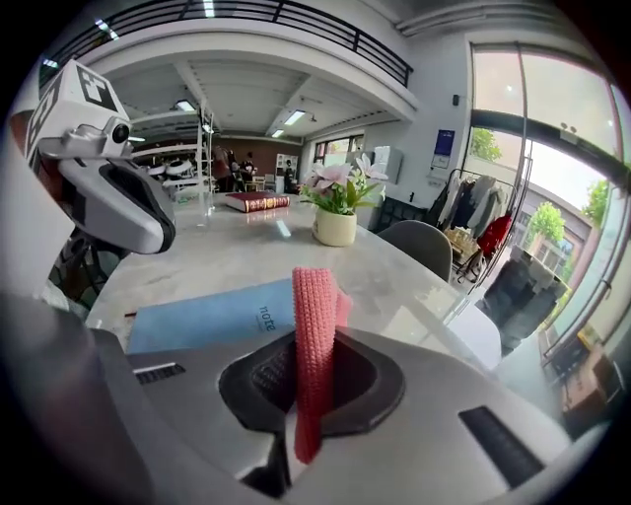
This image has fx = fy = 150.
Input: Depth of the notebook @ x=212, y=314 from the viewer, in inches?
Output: 5.6
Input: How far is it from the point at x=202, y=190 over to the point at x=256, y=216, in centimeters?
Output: 184.2
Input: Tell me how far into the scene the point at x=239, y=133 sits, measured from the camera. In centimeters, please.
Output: 460.6
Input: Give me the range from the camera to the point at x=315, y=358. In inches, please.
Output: 2.7
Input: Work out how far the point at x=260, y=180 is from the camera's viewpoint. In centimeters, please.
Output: 558.4
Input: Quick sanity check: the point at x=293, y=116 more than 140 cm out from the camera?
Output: Yes
